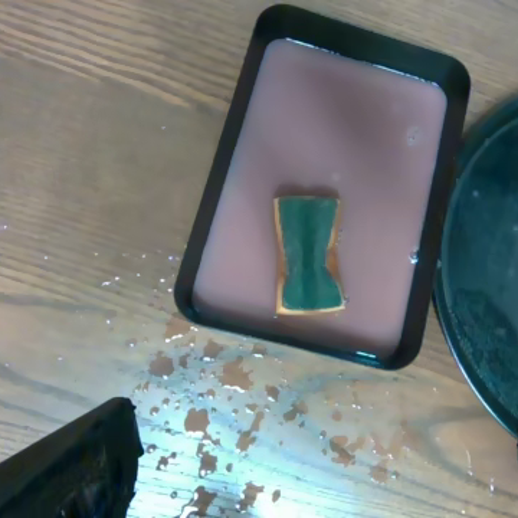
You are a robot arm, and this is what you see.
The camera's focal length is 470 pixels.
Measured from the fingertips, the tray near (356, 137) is 34.4cm away.
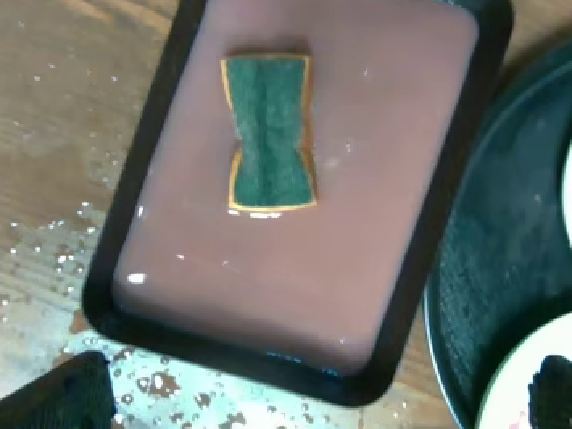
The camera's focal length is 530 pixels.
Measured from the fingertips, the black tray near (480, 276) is 28.1cm away.
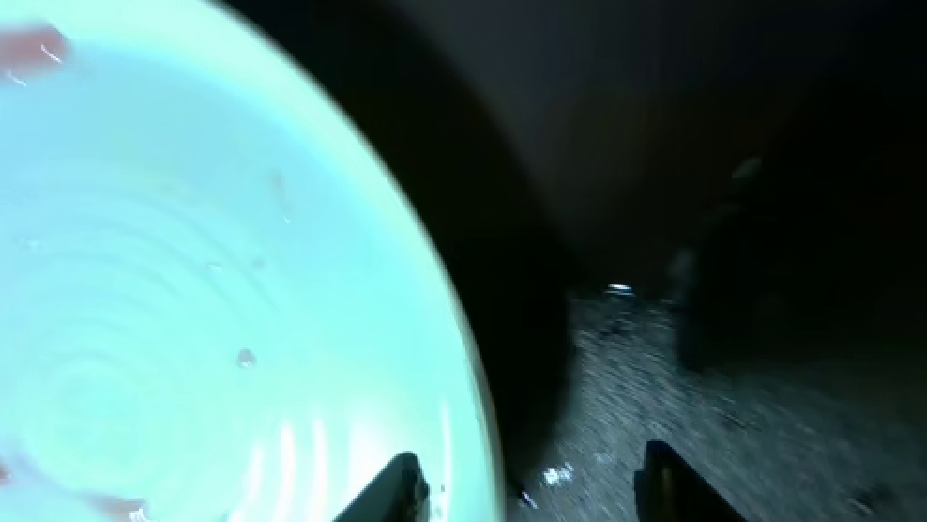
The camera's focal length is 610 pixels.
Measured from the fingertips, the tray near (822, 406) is 5.5cm away.
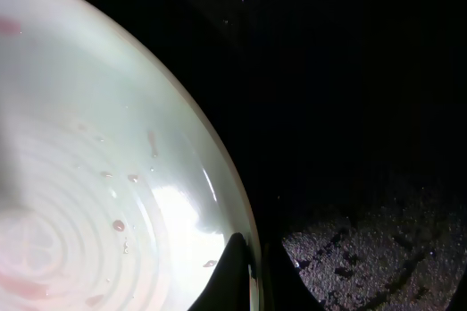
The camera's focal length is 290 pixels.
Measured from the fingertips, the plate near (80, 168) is 6.3cm away.
